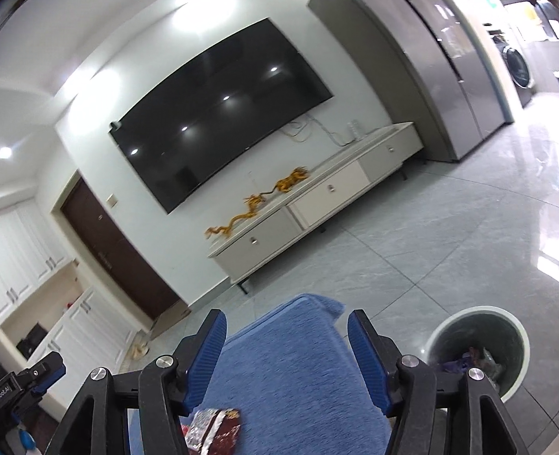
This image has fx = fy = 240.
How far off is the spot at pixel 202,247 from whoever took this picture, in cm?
190.3 centimeters.
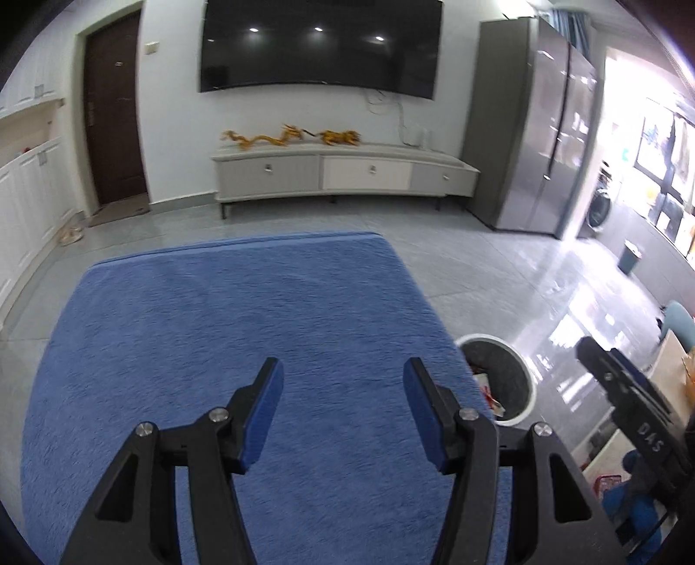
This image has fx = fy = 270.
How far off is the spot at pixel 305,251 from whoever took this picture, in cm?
43.4 centimeters.
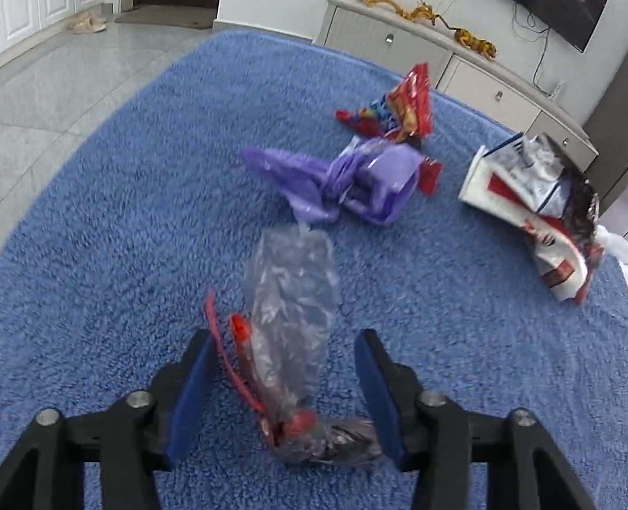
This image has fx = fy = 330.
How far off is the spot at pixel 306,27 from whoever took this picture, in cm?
146.3 centimeters.
